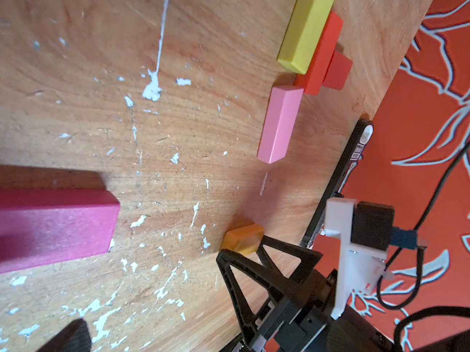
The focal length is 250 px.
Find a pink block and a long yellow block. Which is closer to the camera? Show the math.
Pink block: at (12, 229), depth ≈ 9.1 cm
Long yellow block: at (316, 15), depth ≈ 17.7 cm
Compare the depths: 9.1 < 17.7
Answer: pink block
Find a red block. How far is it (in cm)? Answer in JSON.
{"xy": [311, 78], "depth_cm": 21.2}
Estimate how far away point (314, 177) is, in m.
0.390
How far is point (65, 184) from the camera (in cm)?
11.3
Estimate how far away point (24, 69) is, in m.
0.086
